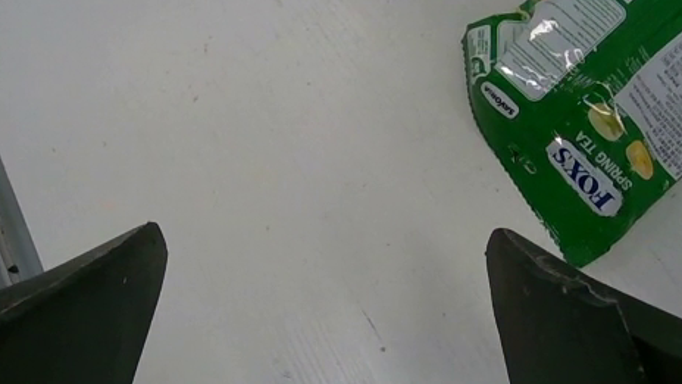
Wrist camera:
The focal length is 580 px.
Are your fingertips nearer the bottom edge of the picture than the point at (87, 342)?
no
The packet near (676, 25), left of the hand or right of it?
right
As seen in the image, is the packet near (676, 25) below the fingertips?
no
